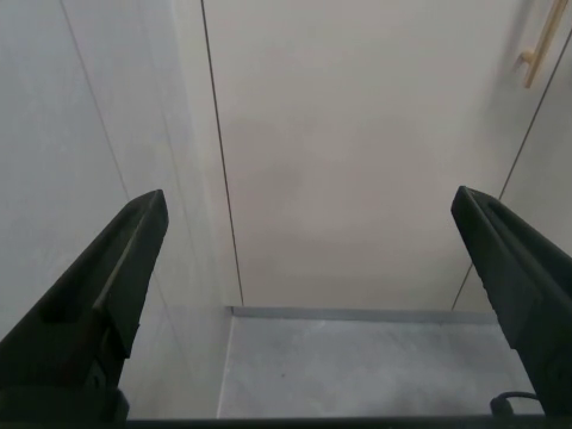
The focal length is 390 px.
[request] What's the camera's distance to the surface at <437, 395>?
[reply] 0.709 meters
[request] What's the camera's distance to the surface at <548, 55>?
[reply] 0.402 meters
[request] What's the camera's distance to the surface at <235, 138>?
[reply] 0.461 meters
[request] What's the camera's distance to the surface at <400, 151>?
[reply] 0.473 meters
